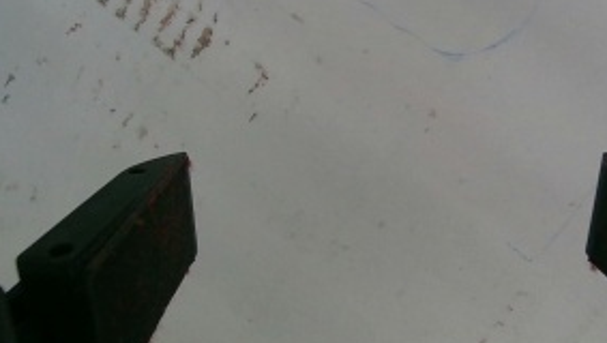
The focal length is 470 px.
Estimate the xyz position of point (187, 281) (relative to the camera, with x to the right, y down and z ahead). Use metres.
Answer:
(-0.058, 0.056, 0.247)

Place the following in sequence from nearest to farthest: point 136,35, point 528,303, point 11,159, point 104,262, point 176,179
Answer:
point 104,262
point 176,179
point 528,303
point 136,35
point 11,159

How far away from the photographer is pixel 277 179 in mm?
232

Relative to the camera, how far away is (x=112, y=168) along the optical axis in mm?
249

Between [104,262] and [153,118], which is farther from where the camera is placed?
[153,118]

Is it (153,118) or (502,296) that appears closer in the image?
(502,296)

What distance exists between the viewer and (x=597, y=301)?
0.208 m

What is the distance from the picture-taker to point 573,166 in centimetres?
20.4

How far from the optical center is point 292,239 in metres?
0.233

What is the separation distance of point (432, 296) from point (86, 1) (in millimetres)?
228

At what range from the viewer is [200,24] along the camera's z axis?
0.232 m

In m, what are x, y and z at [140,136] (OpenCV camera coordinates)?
(-0.082, -0.018, 0.244)

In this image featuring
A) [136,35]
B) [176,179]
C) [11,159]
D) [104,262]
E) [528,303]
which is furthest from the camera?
[11,159]

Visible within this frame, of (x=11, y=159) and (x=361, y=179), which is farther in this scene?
(x=11, y=159)

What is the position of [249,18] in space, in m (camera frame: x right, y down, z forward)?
(-0.026, -0.075, 0.226)

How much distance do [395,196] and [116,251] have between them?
0.549 ft

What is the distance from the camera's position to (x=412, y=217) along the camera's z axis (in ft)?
0.724

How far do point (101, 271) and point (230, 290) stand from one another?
0.600 feet

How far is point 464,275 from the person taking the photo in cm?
21.9

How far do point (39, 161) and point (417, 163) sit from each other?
195 millimetres

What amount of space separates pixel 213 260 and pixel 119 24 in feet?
0.422

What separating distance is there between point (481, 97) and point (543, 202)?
2.24 inches

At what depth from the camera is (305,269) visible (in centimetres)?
23.4
